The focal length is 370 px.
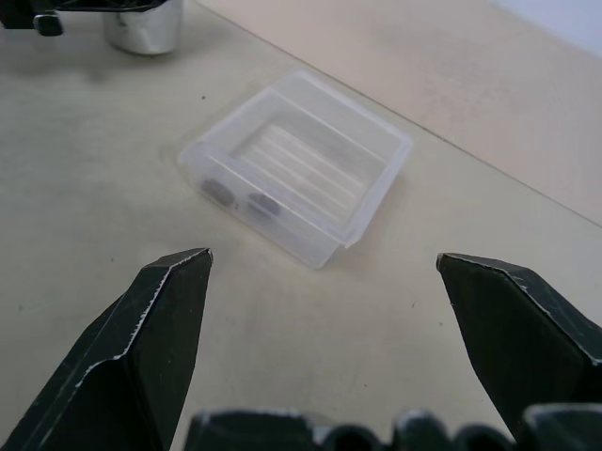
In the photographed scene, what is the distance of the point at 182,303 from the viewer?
7.8 centimetres

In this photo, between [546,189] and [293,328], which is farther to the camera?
[546,189]

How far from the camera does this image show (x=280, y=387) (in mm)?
167

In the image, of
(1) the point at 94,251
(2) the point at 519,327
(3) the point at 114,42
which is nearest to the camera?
(2) the point at 519,327

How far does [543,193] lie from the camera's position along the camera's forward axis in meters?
0.331

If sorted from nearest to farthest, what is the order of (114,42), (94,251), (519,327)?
(519,327) < (94,251) < (114,42)

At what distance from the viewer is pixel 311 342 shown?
185 mm

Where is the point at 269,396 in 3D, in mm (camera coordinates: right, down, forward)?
(-12, 76, 163)

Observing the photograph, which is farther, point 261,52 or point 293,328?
point 261,52

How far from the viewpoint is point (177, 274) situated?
0.248 feet

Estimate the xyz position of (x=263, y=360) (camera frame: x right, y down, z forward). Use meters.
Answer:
(-0.015, 0.063, 0.172)

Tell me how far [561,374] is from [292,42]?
13.95 inches

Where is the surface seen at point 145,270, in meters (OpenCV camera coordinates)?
(-0.031, 0.009, 0.075)

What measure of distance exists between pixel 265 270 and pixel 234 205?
0.148 ft

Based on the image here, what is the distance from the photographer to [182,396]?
7.7 cm

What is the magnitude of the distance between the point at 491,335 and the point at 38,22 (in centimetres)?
28.1

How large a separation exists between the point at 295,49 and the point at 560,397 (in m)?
0.347

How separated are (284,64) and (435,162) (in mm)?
156

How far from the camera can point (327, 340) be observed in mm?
188

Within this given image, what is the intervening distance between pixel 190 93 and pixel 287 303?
0.168m

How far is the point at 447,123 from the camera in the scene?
350 millimetres

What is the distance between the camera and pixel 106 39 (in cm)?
26.6

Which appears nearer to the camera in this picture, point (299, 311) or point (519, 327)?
point (519, 327)
